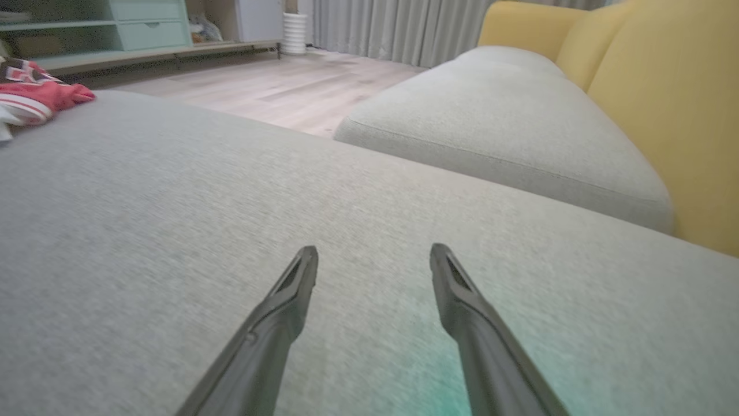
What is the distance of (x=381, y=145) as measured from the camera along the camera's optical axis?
469 mm

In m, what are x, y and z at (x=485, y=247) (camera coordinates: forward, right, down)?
(0.166, 0.068, 0.010)

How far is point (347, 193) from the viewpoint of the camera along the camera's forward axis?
19.9cm

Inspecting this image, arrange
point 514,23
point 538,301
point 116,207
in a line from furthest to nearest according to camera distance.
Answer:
point 514,23 → point 116,207 → point 538,301

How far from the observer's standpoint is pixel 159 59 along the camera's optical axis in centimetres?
213.5

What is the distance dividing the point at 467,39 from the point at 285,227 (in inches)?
140.81

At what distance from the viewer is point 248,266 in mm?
135

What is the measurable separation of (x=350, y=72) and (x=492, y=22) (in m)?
1.238

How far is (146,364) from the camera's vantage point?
97mm

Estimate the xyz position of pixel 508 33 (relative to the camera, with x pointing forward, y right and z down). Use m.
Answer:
(2.206, 1.105, -1.567)

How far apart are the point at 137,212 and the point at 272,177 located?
0.084 metres

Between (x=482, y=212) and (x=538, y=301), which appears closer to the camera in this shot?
(x=538, y=301)

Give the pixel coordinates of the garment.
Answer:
[34, 96]

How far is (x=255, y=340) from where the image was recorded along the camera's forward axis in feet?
0.222

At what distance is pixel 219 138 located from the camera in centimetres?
26.1

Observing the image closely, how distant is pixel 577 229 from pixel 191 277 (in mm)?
243

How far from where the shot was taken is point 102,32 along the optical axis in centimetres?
154.9

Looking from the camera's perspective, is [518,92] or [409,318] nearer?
[409,318]
